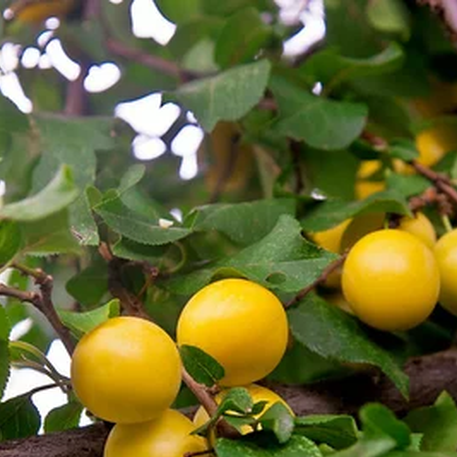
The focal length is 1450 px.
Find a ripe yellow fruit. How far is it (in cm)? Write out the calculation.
Location: (125, 370)
Edges: (71, 367), (180, 373)
Span in the image = sqrt((180 - 71)**2 + (373 - 367)**2) = 109 px
Physical span ~ 2.8 cm
Distance = focal length * physical span / span in the image = 1450 * 2.8 / 109 = 37.2 cm
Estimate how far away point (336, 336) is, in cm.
44.5
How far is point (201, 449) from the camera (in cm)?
38.2
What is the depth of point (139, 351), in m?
0.369
